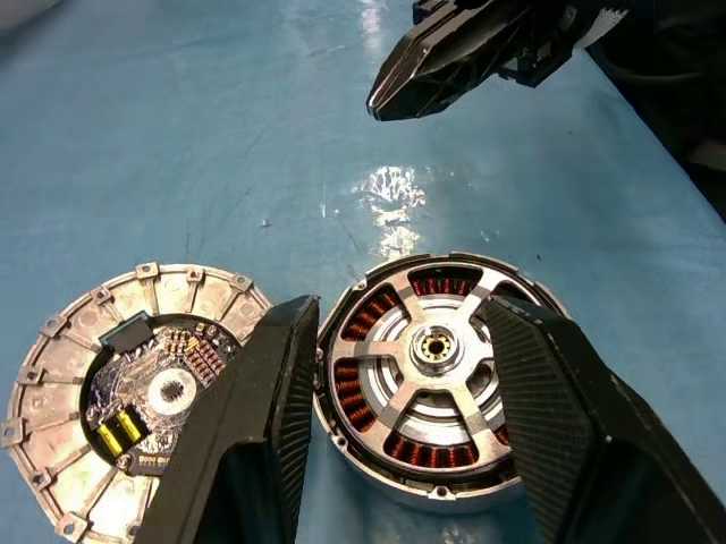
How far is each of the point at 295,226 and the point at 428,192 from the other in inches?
3.24

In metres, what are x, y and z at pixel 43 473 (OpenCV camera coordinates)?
(-0.095, 0.057, 0.130)

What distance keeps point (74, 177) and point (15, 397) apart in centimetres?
25.8

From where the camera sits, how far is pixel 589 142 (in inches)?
11.12

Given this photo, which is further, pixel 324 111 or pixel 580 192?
pixel 324 111

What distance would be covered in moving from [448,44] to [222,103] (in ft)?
0.927

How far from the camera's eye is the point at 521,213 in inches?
9.86

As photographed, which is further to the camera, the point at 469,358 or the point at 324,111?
the point at 324,111

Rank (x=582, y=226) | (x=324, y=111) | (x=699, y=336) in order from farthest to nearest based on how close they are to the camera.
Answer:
(x=324, y=111) > (x=582, y=226) > (x=699, y=336)

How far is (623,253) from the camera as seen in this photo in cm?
22.4

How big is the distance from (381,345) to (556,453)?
0.093m

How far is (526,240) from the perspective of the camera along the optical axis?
0.237 metres

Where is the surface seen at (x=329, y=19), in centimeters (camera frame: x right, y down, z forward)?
(-3.6, -27.5, 46.0)

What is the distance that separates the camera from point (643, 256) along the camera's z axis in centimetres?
22.1

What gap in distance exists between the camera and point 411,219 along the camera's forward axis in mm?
253

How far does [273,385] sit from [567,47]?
0.186m

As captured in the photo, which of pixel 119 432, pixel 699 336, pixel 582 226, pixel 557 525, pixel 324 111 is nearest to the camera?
pixel 557 525

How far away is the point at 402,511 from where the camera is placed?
0.524 feet

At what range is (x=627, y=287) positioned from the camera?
0.211 m

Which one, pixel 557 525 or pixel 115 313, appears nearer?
pixel 557 525

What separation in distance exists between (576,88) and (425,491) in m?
0.305

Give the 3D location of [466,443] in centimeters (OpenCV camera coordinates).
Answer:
(3.2, 5.1, 13.8)

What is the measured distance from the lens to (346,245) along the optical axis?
0.797ft
